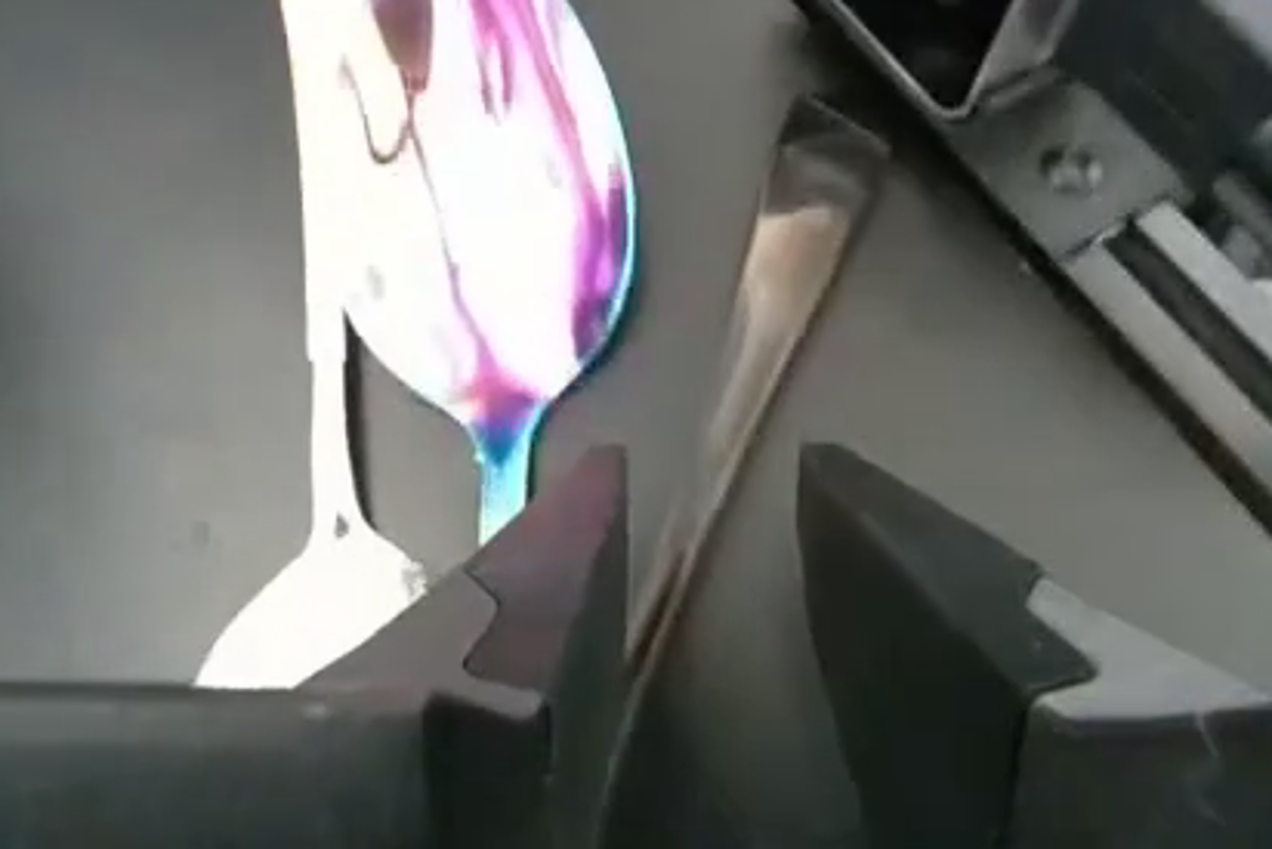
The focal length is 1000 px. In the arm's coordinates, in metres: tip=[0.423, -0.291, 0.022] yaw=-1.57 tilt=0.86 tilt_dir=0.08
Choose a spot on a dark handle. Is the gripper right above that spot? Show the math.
Dark handle: at (754, 347)
Going straight down, the gripper lands at: (712, 537)
Offset right in the image: about 0.007 m
Offset up in the image: about 0.026 m
Image right, in the arm's axes = (cos(yaw), sin(yaw)) = (cos(-1.57), sin(-1.57)) = (0.001, -1.000)
Image up, in the arm's axes = (-sin(yaw), cos(yaw)) = (1.000, 0.001)
Move = offset right * image right + offset up * image up = 0.007 * (0.001, -1.000) + 0.026 * (1.000, 0.001) = (0.026, -0.007) m
New position = tip + move = (0.423, -0.291) + (0.026, -0.007) = (0.449, -0.298) m
Length of the move = sqrt(0.026^2 + (-0.007)^2) = 0.027 m
Lined up (within 0.02 m)? 0.027 >= 0.02, so no
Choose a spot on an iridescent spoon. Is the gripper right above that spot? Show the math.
Iridescent spoon: at (514, 208)
Going straight down, the gripper lands at: (712, 537)
Offset right in the image: about -0.025 m
Offset up in the image: about 0.041 m
Image right, in the arm's axes = (cos(yaw), sin(yaw)) = (cos(-1.57), sin(-1.57)) = (0.001, -1.000)
Image up, in the arm's axes = (-sin(yaw), cos(yaw)) = (1.000, 0.001)
Move = offset right * image right + offset up * image up = -0.025 * (0.001, -1.000) + 0.041 * (1.000, 0.001) = (0.041, 0.025) m
New position = tip + move = (0.423, -0.291) + (0.041, 0.025) = (0.464, -0.266) m
Length of the move = sqrt(0.041^2 + 0.025^2) = 0.048 m
Lined up (within 0.02 m)? 0.048 >= 0.02, so no
